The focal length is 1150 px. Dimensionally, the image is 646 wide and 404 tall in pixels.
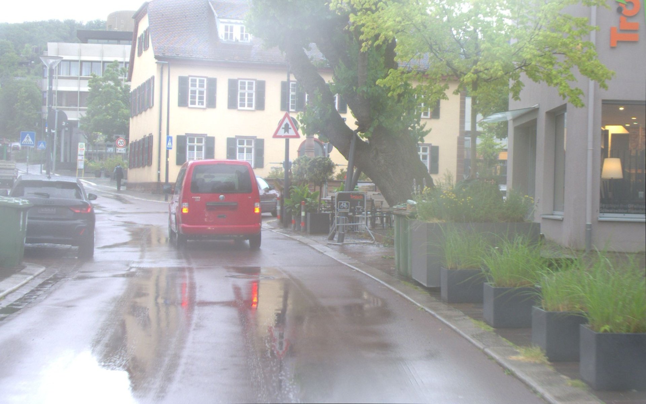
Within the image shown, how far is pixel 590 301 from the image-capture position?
938cm

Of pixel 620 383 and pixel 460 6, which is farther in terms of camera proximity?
pixel 460 6

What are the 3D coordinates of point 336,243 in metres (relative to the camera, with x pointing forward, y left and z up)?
(24.45, -0.34, -0.96)

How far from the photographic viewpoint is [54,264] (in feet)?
63.5

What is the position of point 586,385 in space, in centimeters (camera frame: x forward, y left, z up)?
(820, -189, -133)

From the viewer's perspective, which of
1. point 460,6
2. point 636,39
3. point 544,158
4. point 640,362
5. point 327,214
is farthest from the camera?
point 544,158

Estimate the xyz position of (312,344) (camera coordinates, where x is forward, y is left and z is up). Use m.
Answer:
(31.71, 0.24, -4.00)

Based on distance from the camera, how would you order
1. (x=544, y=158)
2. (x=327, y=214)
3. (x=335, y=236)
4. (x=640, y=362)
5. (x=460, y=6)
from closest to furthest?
(x=640, y=362) < (x=460, y=6) < (x=335, y=236) < (x=327, y=214) < (x=544, y=158)

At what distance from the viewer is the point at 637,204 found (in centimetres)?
2817

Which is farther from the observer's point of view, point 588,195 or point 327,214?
point 327,214

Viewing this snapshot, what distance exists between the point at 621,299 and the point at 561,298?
122 cm

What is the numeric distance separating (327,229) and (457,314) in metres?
15.9

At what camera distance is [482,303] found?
1363 centimetres

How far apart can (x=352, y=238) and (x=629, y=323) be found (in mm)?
17201

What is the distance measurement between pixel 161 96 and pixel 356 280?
152 feet

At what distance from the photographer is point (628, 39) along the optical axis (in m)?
22.9

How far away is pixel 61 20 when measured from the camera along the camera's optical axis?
158 feet

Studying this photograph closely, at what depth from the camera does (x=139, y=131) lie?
79094mm

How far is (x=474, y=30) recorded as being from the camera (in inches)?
606

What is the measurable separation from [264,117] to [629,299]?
5381 centimetres

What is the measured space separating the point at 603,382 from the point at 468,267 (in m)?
5.78

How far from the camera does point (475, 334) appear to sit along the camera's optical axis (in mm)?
10946
